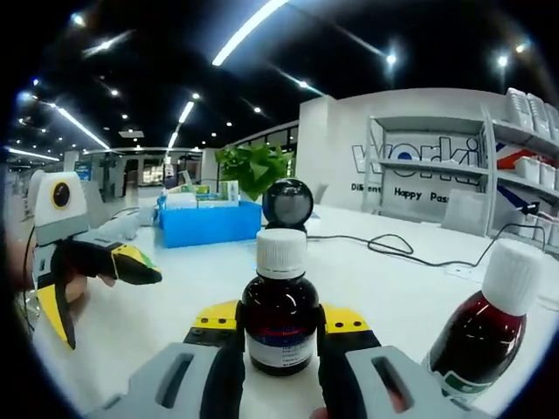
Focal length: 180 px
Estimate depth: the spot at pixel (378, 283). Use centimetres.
Roughly 22.9 cm from the viewpoint.

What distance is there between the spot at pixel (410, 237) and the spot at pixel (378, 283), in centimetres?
About 34.7 cm apart.

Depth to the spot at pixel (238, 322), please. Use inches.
Somewhere near 3.1 in.

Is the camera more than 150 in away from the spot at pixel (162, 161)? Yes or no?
Yes

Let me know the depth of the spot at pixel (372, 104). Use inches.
The depth is 91.1 in.

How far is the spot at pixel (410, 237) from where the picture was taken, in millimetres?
473 mm, roughly.

